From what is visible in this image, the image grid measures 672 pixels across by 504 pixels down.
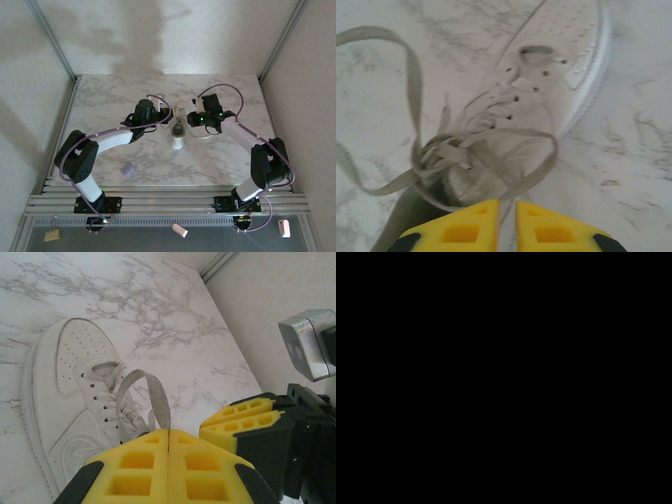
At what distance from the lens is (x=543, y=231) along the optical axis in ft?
0.237

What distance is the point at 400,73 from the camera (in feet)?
0.984

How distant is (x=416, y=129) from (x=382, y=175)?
7.2 cm

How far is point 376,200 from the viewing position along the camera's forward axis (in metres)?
0.272

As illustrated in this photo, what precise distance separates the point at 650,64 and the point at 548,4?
0.334 feet

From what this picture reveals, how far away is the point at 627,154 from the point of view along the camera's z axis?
0.185 metres

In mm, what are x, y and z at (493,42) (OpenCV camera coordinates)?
(-12, -94, 256)

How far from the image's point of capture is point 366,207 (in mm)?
276

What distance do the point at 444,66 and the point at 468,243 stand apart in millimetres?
246

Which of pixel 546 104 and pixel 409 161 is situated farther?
pixel 409 161

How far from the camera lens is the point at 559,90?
0.504ft

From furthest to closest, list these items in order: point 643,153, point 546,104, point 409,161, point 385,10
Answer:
point 385,10 > point 409,161 > point 643,153 > point 546,104

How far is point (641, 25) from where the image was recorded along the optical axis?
0.659ft

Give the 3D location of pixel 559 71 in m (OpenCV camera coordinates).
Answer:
(0.037, -0.036, 0.149)

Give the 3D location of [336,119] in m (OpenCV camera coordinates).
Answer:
(-0.244, -0.009, 0.329)

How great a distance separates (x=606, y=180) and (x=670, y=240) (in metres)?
0.058

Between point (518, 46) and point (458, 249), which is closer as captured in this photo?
point (458, 249)

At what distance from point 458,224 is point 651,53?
0.210 m

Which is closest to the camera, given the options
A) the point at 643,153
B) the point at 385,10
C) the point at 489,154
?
the point at 489,154

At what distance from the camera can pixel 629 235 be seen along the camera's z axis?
0.572 feet

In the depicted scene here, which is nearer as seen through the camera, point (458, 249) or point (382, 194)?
point (458, 249)

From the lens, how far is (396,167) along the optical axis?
271mm

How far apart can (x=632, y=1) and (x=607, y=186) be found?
0.563 ft
